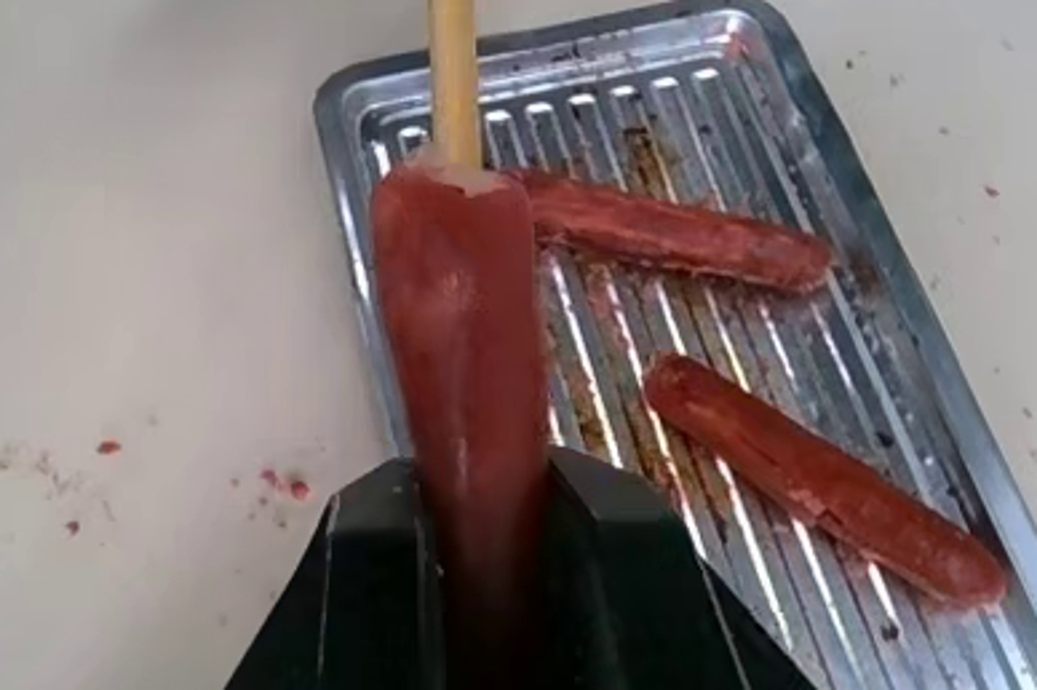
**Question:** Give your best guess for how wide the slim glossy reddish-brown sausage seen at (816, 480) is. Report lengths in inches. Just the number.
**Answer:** 0.7

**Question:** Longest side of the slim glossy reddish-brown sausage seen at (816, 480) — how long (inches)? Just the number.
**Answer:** 3.5

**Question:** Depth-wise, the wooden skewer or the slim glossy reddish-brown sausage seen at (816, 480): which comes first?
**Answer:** wooden skewer

